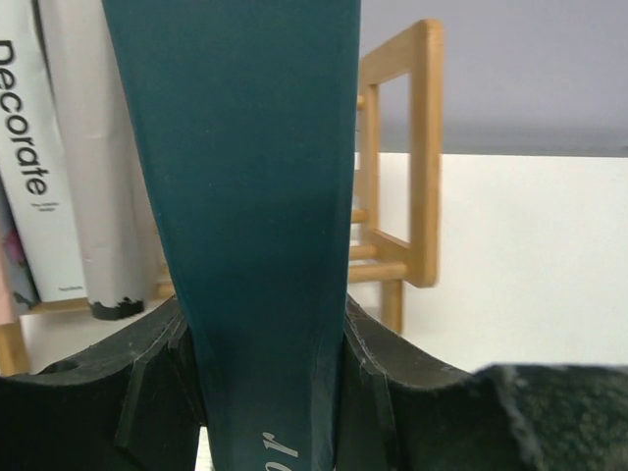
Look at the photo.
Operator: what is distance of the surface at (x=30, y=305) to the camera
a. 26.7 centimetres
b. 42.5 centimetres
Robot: a. 26.7 centimetres
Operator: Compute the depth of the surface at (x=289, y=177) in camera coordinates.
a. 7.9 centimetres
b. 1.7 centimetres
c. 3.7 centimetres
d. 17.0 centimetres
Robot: a. 7.9 centimetres
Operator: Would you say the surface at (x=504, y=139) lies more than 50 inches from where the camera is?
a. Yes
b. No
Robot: b. No
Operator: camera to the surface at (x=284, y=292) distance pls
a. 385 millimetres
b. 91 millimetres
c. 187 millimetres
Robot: b. 91 millimetres
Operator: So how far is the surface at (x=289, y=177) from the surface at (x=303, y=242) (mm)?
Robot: 14 millimetres
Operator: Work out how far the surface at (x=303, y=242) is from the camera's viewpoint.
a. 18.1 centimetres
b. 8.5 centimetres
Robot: b. 8.5 centimetres
